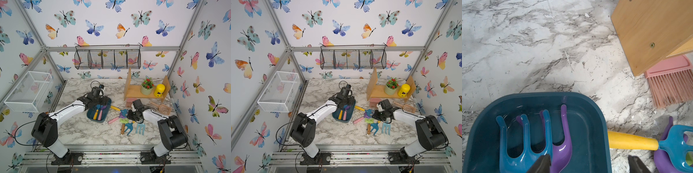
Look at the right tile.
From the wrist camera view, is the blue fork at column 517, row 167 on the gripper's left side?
Yes

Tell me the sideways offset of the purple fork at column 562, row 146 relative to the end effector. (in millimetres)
Roughly 40 mm to the left for the purple fork at column 562, row 146.

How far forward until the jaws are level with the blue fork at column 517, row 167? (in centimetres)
Around 5.3 cm forward.

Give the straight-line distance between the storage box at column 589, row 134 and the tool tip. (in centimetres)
Roughly 13.6 cm.

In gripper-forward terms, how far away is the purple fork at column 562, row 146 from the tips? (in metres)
0.086 m from the fingertips.

